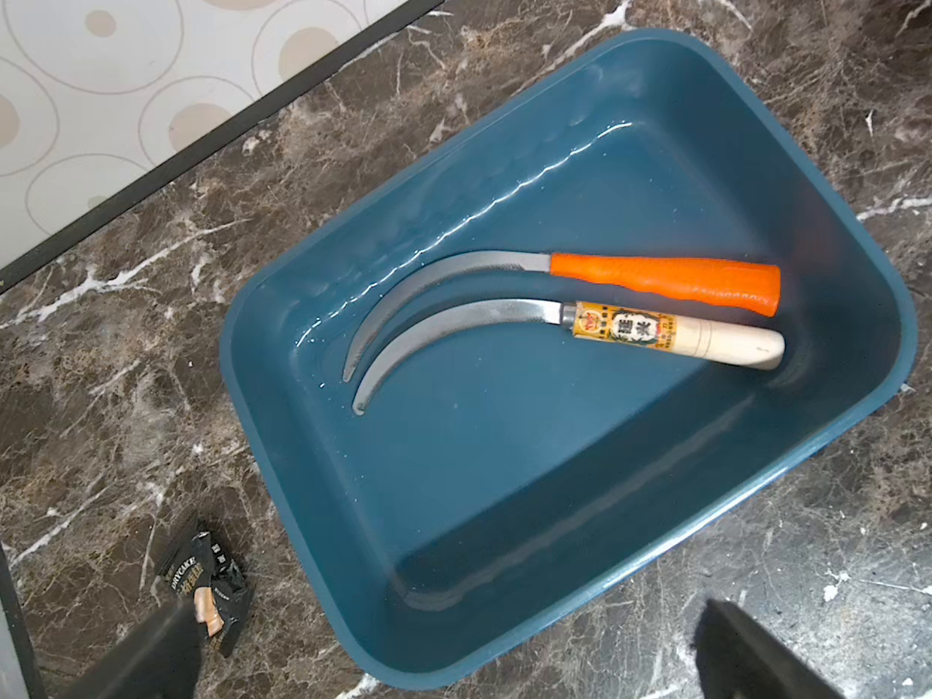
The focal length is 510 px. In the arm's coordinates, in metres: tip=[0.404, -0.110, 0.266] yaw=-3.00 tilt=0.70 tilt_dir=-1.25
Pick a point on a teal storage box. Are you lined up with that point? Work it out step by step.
Teal storage box: at (514, 494)
Where the gripper would land if lowered vertically: (505, 508)
Gap right in the picture ≈ 0.005 m
Gap up in the picture ≈ 0.008 m
Picture right, in the arm's axes = (cos(yaw), sin(yaw)) = (cos(-3.00), sin(-3.00)) = (-0.990, -0.141)
Picture up, in the arm's axes = (-sin(yaw), cos(yaw)) = (0.141, -0.990)
Move = gap right · picture right + gap up · picture up = 0.005 · (-0.990, -0.141) + 0.008 · (0.141, -0.990) = (-0.004, -0.009) m
Target = tip + move = (0.404, -0.110) + (-0.004, -0.009) = (0.400, -0.119) m
Distance to move = √((-0.004)² + (-0.009)²) = 0.010 m
Lined up (within 0.02 m)? 0.010 < 0.02, so yes
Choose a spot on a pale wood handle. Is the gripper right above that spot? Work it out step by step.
Pale wood handle: at (672, 336)
Where the gripper would land if lowered vertically: (505, 508)
Gap right in the picture ≈ 0.108 m
Gap up in the picture ≈ 0.100 m
Picture right, in the arm's axes = (cos(yaw), sin(yaw)) = (cos(-3.00), sin(-3.00)) = (-0.990, -0.141)
Picture up, in the arm's axes = (-sin(yaw), cos(yaw)) = (0.141, -0.990)
Move = gap right · picture right + gap up · picture up = 0.108 · (-0.990, -0.141) + 0.100 · (0.141, -0.990) = (-0.093, -0.114) m
Target = tip + move = (0.404, -0.110) + (-0.093, -0.114) = (0.311, -0.224) m
Distance to move = √((-0.093)² + (-0.114)²) = 0.147 m
Lined up (within 0.02 m)? 0.147 ≥ 0.02, so no
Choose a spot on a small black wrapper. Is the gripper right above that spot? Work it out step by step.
Small black wrapper: at (205, 588)
Where the gripper would land if lowered vertically: (505, 508)
Gap right in the picture ≈ -0.200 m
Gap up in the picture ≈ -0.048 m
Picture right, in the arm's axes = (cos(yaw), sin(yaw)) = (cos(-3.00), sin(-3.00)) = (-0.990, -0.141)
Picture up, in the arm's axes = (-sin(yaw), cos(yaw)) = (0.141, -0.990)
Move = gap right · picture right + gap up · picture up = -0.200 · (-0.990, -0.141) + (-0.048) · (0.141, -0.990) = (0.191, 0.076) m
Target = tip + move = (0.404, -0.110) + (0.191, 0.076) = (0.595, -0.034) m
Distance to move = √(0.191² + 0.076²) = 0.206 m
Lined up (within 0.02 m)? 0.206 ≥ 0.02, so no
